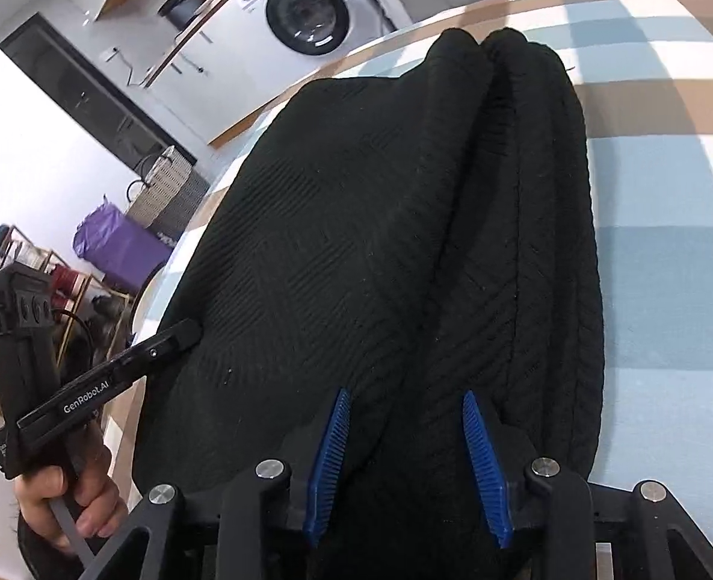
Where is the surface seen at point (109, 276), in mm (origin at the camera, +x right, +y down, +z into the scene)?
(-1144, -80, 1422)

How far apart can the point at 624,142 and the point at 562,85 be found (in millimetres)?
49

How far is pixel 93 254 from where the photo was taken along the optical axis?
1.33m

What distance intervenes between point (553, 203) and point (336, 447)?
0.12 meters

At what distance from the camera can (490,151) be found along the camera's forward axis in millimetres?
159

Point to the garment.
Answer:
(387,254)

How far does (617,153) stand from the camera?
0.518 ft

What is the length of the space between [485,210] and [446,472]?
0.340ft

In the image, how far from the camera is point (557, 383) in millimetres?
110

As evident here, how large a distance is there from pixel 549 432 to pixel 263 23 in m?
2.54

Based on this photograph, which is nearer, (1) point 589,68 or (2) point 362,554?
(2) point 362,554

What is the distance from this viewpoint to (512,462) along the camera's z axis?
0.07 m

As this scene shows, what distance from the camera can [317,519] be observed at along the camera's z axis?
67mm

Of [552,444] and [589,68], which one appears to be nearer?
[552,444]

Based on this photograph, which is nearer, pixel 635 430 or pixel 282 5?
pixel 635 430

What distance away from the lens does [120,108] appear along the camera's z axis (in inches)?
95.25

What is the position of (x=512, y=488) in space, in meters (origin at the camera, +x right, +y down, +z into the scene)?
(0.033, 0.042, 0.065)

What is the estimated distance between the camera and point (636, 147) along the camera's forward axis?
0.15 meters
